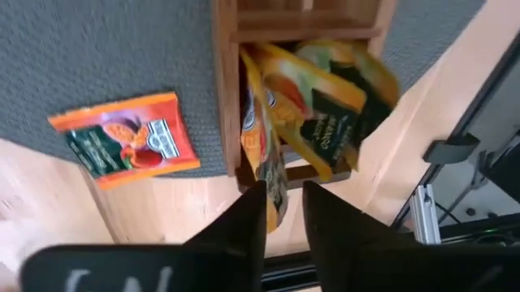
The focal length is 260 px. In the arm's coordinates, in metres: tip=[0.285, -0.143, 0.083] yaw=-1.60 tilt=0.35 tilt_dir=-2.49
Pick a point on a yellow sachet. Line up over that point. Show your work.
Yellow sachet: at (272, 191)
Going straight down, the gripper lands at: (282, 184)
Error right in the image ≈ -0.005 m
Error up in the image ≈ -0.002 m
Image right, in the arm's axes = (cos(yaw), sin(yaw)) = (cos(-1.60), sin(-1.60)) = (-0.029, -1.000)
Image up, in the arm's axes = (-sin(yaw), cos(yaw)) = (1.000, -0.029)
Move = error right × image right + error up × image up = -0.005 × (-0.029, -1.000) + (-0.002) × (1.000, -0.029) = (-0.002, 0.005) m
Target = tip + move = (0.285, -0.143) + (-0.002, 0.005) = (0.283, -0.138) m
Distance to move = √((-0.002)² + 0.005²) = 0.005 m
Already lined up (within 0.02 m)? 0.005 < 0.02, so yes
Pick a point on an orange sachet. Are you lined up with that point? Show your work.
Orange sachet: at (126, 138)
Going straight down, the gripper lands at: (282, 184)
Error right in the image ≈ -0.084 m
Error up in the image ≈ -0.016 m (as if seen from straight overhead; perspective puts the point's pixel above the landing spot)
Image right, in the arm's axes = (cos(yaw), sin(yaw)) = (cos(-1.60), sin(-1.60)) = (-0.029, -1.000)
Image up, in the arm's axes = (-sin(yaw), cos(yaw)) = (1.000, -0.029)
Move = error right × image right + error up × image up = -0.084 × (-0.029, -1.000) + (-0.016) × (1.000, -0.029) = (-0.014, 0.084) m
Target = tip + move = (0.285, -0.143) + (-0.014, 0.084) = (0.271, -0.059) m
Distance to move = √((-0.014)² + 0.084²) = 0.085 m
Lined up (within 0.02 m)? 0.085 ≥ 0.02, so no
